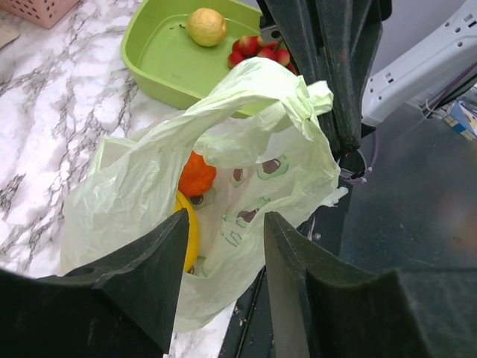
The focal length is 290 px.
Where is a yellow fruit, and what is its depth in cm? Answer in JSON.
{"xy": [206, 26], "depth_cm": 58.8}
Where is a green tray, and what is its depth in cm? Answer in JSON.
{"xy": [176, 71], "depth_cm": 59.3}
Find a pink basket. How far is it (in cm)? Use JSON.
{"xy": [45, 13], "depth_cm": 53.3}
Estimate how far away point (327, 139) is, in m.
0.139
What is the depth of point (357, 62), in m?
0.150
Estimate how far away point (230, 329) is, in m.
0.431
